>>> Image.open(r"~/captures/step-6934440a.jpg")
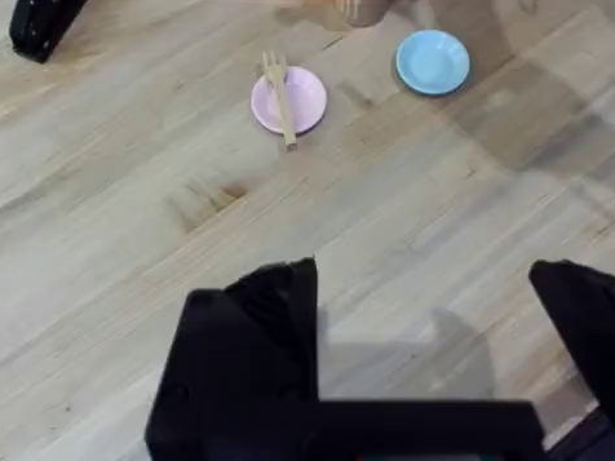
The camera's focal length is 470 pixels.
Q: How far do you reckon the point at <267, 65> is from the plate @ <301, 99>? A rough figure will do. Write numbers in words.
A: six centimetres
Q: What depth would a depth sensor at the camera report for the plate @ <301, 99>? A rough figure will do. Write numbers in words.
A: fifty centimetres
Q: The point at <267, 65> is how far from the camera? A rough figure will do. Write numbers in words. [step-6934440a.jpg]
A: fifty-two centimetres
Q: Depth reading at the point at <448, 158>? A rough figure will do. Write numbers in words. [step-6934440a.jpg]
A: forty-nine centimetres
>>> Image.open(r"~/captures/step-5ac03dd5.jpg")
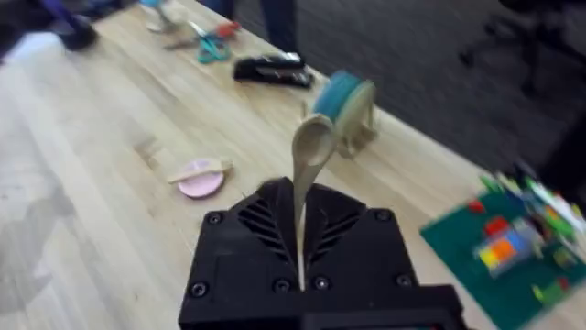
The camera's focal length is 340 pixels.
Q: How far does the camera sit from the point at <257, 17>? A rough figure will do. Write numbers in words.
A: two hundred forty-eight centimetres
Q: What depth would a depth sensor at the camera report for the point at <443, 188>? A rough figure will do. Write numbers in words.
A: fifty-five centimetres
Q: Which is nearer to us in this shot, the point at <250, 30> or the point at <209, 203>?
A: the point at <209, 203>
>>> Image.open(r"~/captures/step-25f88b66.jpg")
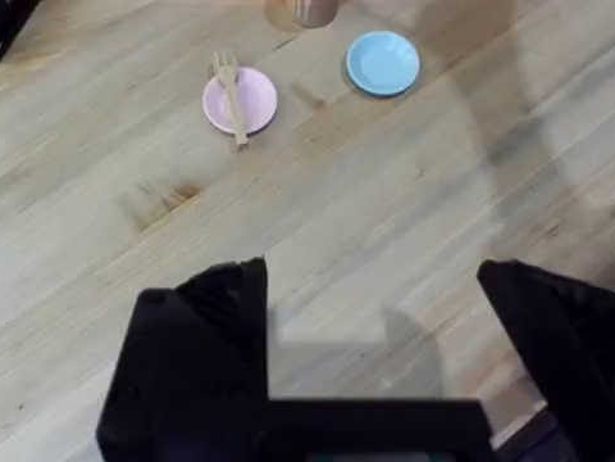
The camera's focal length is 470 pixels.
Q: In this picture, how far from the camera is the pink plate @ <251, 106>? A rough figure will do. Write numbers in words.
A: fifty centimetres
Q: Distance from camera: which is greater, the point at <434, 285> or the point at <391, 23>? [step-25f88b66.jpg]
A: the point at <391, 23>
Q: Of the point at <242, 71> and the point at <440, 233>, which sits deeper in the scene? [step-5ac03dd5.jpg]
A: the point at <242, 71>
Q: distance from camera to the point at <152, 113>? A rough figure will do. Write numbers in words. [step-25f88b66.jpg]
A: forty-nine centimetres
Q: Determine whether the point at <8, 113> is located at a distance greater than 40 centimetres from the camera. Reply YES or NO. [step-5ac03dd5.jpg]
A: YES
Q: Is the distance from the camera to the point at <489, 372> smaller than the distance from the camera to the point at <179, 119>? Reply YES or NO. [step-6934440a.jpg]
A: YES
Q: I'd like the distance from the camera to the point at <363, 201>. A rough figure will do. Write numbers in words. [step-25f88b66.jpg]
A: forty-eight centimetres
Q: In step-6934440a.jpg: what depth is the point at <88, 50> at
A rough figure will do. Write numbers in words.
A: fifty-three centimetres
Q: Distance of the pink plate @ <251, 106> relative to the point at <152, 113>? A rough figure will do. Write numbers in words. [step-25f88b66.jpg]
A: eleven centimetres
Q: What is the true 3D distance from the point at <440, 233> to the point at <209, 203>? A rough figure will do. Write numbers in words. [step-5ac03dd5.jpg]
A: thirty-seven centimetres
